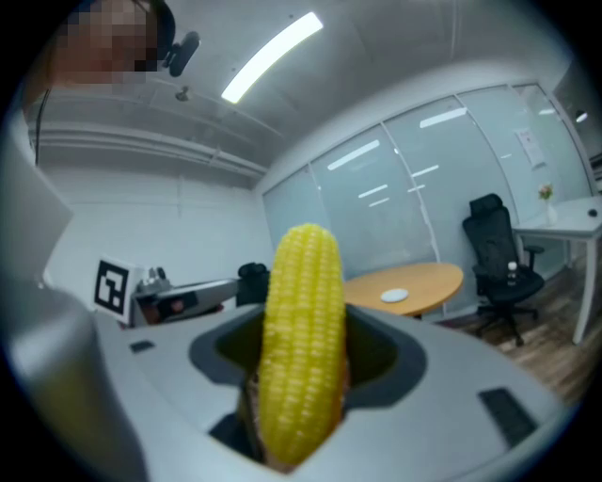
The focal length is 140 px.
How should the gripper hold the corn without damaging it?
Gently, around its middle.
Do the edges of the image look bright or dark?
Dark, especially in the corners.
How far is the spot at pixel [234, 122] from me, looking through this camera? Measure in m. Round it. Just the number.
2.0
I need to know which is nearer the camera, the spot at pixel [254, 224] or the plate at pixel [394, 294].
plate at pixel [394, 294]
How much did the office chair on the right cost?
Can't tell from the photo.
